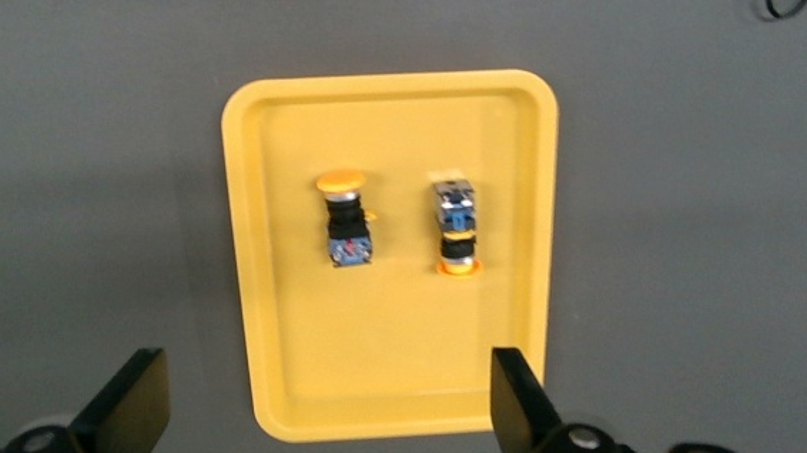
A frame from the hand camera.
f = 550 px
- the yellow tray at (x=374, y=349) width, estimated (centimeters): 26
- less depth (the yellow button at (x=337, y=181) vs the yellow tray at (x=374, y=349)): yellow button
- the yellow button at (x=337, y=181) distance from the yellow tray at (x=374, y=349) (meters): 0.18
